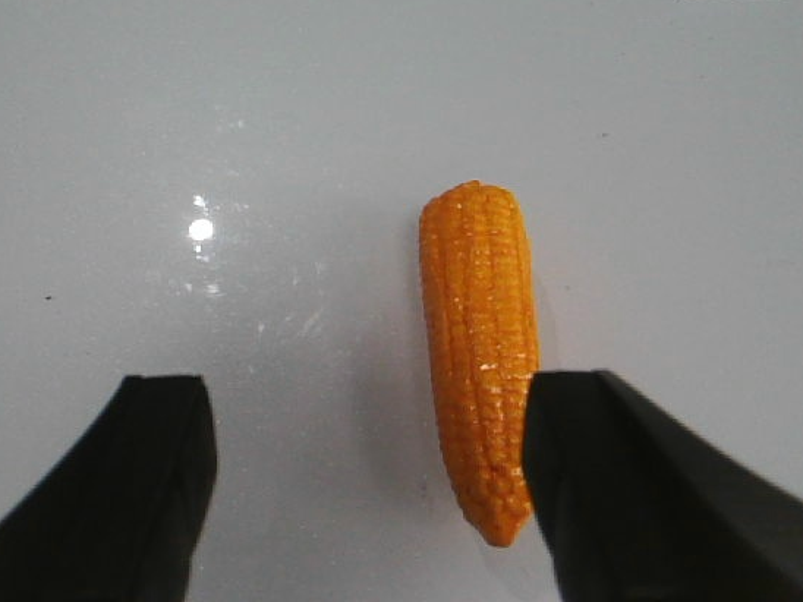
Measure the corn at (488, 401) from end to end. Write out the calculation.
Physical size ≈ 13.4 cm
Edges: (467, 183), (503, 545)
Size in pixels = sqrt((503 - 467)^2 + (545 - 183)^2) = 364 px
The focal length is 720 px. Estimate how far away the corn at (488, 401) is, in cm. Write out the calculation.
Depth = focal length * physical size / size in pixels = 720 * 13.4 / 364 = 26.5 cm
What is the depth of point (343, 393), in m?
0.298
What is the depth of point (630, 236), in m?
0.325
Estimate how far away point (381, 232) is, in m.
0.333
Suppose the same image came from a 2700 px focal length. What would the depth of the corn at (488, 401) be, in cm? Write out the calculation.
Depth = focal length * physical size / size in pixels = 2700 * 13.4 / 364 = 99.4 cm
